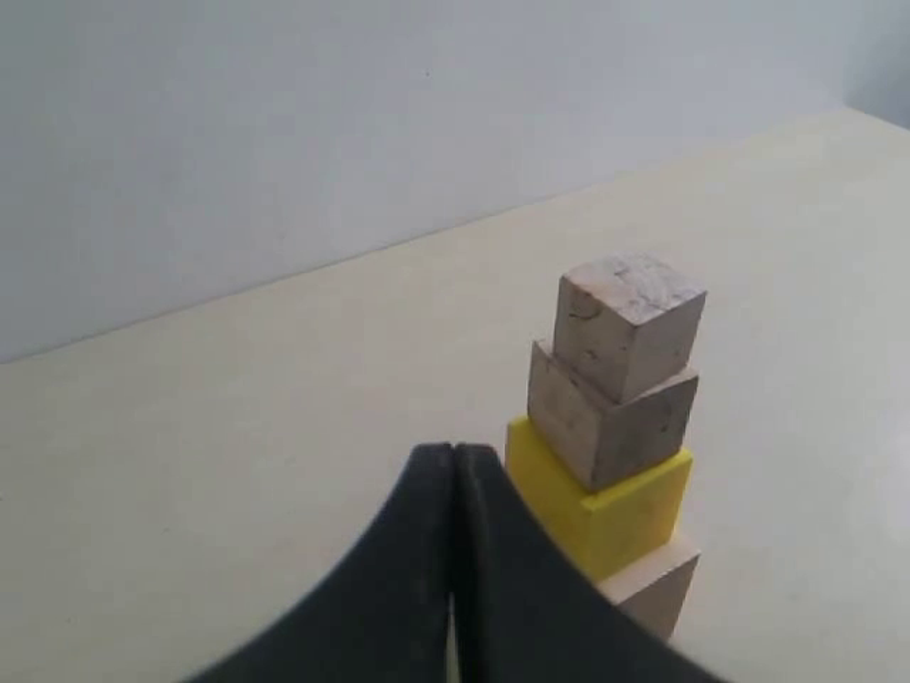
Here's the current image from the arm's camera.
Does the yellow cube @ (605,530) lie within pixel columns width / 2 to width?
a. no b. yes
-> b.
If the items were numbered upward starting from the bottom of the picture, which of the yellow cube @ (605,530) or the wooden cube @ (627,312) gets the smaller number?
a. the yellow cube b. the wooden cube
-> a.
